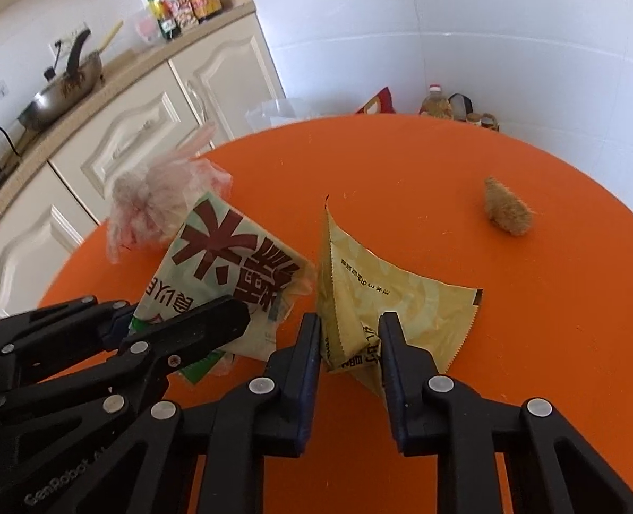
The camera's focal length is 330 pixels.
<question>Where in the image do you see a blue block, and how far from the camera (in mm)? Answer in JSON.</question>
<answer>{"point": null, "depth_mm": null}</answer>
